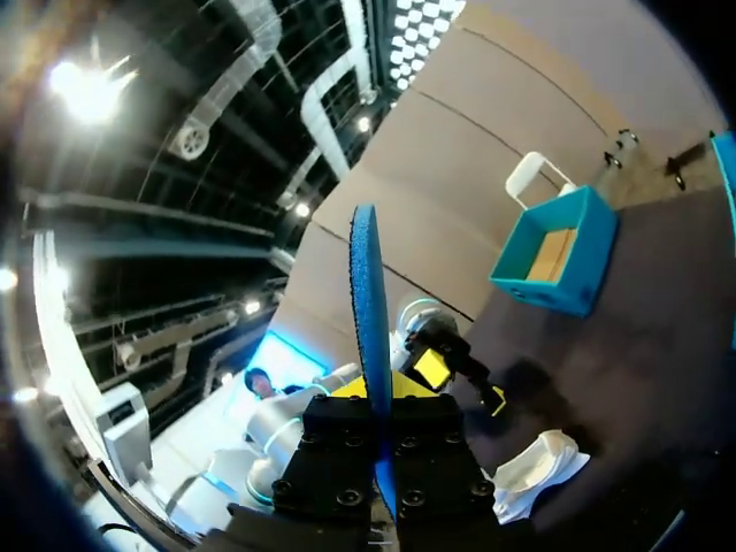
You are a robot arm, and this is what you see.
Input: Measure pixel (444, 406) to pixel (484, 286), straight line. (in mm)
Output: Around 1945 mm.
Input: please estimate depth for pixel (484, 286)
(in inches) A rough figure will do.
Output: It's roughly 73 in from the lens.
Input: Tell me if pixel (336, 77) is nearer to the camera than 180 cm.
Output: no
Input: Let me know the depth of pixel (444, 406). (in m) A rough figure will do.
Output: Approximately 0.08 m.
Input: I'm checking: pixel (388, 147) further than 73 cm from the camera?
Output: yes
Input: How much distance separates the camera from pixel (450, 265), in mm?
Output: Maybe 1833 mm.
